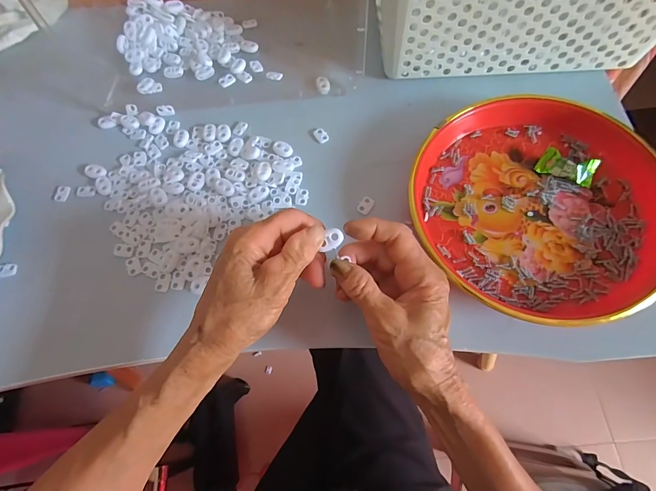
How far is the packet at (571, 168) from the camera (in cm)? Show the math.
Edge pixels: (540, 158), (594, 174)
Real span ≈ 5.4 cm
Span in pixels = √((594 - 540)² + (174 - 158)²) = 56 px
Focal length ≈ 350 px
Depth = focal length · real span / span in pixels = 350 · 5.4 / 56 = 33.8 cm
